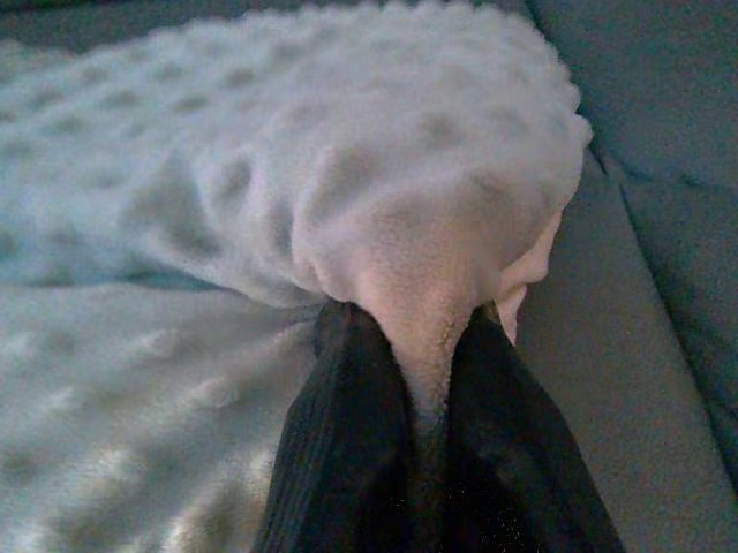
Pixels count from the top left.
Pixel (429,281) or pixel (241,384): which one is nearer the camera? pixel (429,281)
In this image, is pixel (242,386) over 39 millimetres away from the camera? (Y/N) Y
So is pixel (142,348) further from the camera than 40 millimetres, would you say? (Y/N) Y
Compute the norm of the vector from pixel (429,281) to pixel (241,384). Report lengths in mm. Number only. 45
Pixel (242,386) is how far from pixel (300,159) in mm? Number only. 45
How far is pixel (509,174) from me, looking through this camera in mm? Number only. 84
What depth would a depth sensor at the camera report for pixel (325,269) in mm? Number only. 77
